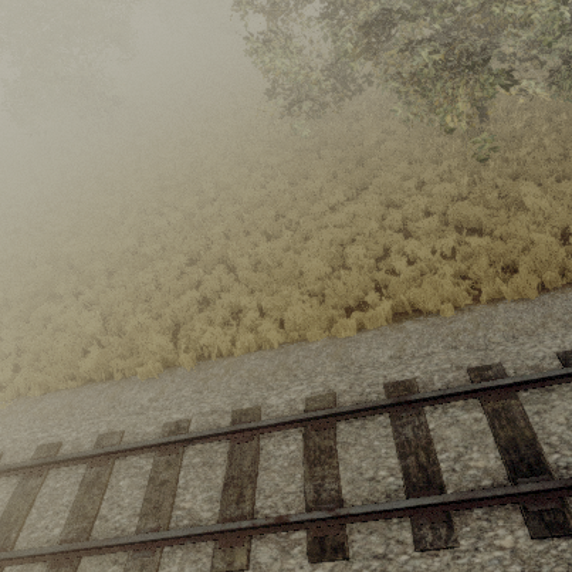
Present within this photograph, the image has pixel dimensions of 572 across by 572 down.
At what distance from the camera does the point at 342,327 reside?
9.60 meters

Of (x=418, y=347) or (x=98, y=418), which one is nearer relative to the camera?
(x=418, y=347)

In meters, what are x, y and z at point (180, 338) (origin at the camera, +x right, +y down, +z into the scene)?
(-2.62, 1.23, 11.60)

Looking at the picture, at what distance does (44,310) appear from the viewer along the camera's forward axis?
14.0m

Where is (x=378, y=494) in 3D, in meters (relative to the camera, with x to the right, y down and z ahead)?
(1.30, 2.88, 6.93)

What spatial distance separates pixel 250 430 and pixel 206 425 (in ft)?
3.22

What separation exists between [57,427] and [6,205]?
692 inches

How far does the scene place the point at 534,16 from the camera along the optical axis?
8.03 m

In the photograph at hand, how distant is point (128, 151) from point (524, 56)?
66.8ft

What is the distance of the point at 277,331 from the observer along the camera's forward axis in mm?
10678

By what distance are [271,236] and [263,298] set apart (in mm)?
3126

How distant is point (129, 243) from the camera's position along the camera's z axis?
15915 mm

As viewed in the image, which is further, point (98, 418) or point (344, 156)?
point (344, 156)

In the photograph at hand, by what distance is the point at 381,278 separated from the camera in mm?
10826

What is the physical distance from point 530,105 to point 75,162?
23220 millimetres

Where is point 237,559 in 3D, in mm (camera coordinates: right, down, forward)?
(-668, 3682, 6853)

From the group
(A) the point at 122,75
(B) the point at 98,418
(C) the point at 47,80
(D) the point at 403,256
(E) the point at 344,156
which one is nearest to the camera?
(B) the point at 98,418

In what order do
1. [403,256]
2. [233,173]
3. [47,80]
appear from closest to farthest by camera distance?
1. [403,256]
2. [233,173]
3. [47,80]

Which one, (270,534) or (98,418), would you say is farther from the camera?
(98,418)

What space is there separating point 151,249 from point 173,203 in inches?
123

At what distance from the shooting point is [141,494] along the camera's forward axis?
8.13m

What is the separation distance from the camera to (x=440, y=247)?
1115cm

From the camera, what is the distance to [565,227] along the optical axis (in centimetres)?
1051
